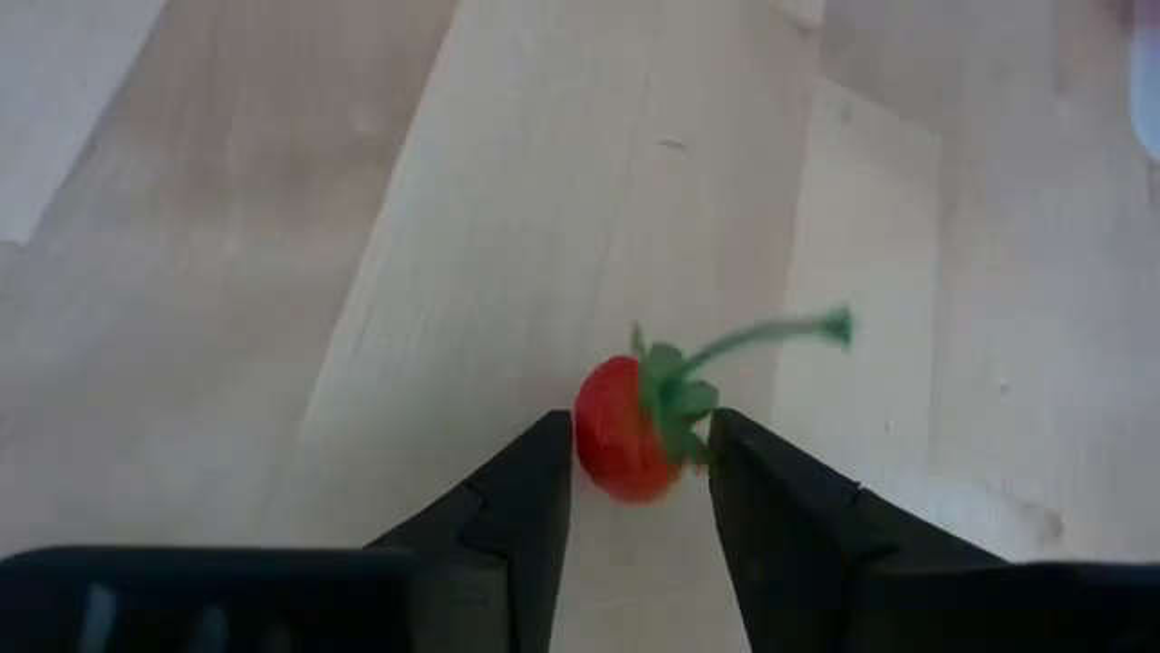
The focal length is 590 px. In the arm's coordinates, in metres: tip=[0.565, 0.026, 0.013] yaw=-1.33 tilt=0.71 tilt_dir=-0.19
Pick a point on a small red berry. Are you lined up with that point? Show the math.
Small red berry: at (617, 436)
Where the gripper would land, going straight down: (639, 434)
Gap right in the picture ≈ -0.005 m
Gap up in the picture ≈ -0.001 m
Picture right, in the arm's axes = (cos(yaw), sin(yaw)) = (cos(-1.33), sin(-1.33)) = (0.238, -0.971)
Picture up, in the arm's axes = (-sin(yaw), cos(yaw)) = (0.971, 0.238)
Move = gap right × picture right + gap up × picture up = -0.005 × (0.238, -0.971) + (-0.001) × (0.971, 0.238) = (-0.002, 0.005) m
Goal = tip + move = (0.565, 0.026) + (-0.002, 0.005) = (0.563, 0.031) m
Length of the move = √((-0.002)² + 0.005²) = 0.005 m
Lined up (within 0.02 m)? 0.005 < 0.02, so yes
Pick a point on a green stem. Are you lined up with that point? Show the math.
Green stem: at (762, 336)
Where the gripper would land, going straight down: (639, 434)
Gap right in the picture ≈ 0.036 m
Gap up in the picture ≈ 0.025 m
Picture right, in the arm's axes = (cos(yaw), sin(yaw)) = (cos(-1.33), sin(-1.33)) = (0.238, -0.971)
Picture up, in the arm's axes = (-sin(yaw), cos(yaw)) = (0.971, 0.238)
Move = gap right × picture right + gap up × picture up = 0.036 × (0.238, -0.971) + 0.025 × (0.971, 0.238) = (0.033, -0.029) m
Goal = tip + move = (0.565, 0.026) + (0.033, -0.029) = (0.598, -0.003) m
Length of the move = √(0.033² + (-0.029)²) = 0.044 m
Lined up (within 0.02 m)? 0.044 ≥ 0.02, so no
